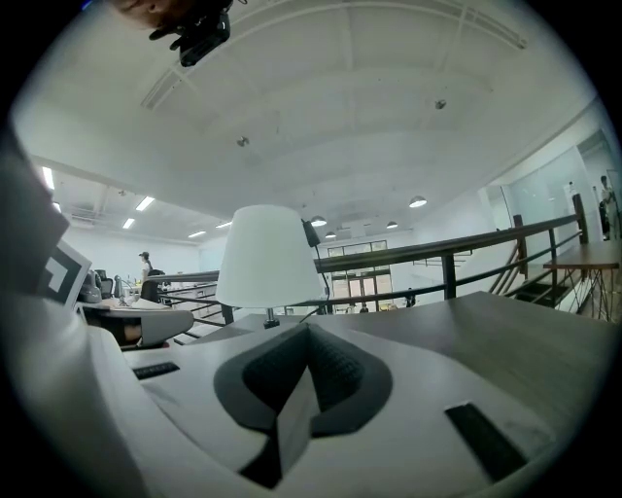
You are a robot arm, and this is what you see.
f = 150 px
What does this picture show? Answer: It is a fisheye view of a bright indoor space, with a white lampshade in front of a dark railing.
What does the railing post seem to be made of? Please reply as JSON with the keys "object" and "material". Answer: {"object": "railing post", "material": "metal or wood, painted or stained dark"}
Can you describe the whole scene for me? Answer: A wide, round-edged view looks across a tabletop in a bright room with white walls and a white ceiling. A white lampshade stands near the middle, with a dark railing running behind it and a work area with a chair off to the left. Ceiling lights are on, and there are a few people in the background.
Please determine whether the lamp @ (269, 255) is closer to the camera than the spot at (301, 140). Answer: yes
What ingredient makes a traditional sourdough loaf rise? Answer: A sourdough starter (wild yeast)
